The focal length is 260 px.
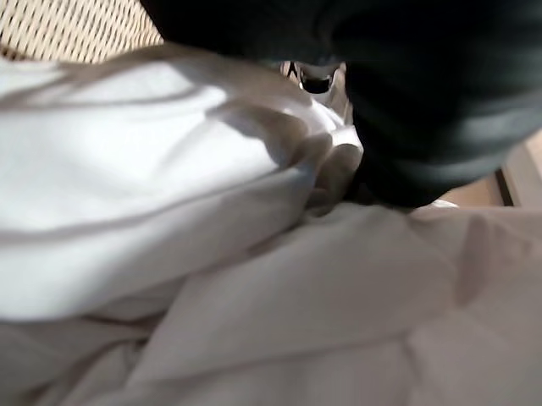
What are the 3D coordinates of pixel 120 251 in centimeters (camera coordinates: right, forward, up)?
(-3.9, 6.6, -0.9)

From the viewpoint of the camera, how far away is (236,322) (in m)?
0.070

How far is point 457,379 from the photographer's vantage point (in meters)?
0.065

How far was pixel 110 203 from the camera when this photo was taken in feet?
0.220

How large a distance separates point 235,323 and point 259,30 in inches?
3.21

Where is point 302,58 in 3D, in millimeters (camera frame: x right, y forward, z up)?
(8, 80, 47)

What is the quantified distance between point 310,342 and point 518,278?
6.9 cm

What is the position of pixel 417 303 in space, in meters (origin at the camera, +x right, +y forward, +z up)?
(0.041, 0.077, -0.026)

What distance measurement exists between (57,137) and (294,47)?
0.214 ft

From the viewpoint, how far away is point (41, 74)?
77 mm

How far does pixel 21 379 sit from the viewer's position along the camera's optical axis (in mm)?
55

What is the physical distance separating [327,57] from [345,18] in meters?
0.015

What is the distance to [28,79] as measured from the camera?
7.4 cm

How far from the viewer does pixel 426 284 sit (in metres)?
0.080

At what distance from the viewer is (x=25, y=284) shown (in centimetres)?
5.4

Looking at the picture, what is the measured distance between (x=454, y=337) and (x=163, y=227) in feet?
0.271

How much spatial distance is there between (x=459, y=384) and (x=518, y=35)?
0.256 feet

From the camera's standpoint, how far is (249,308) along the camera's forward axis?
0.236ft
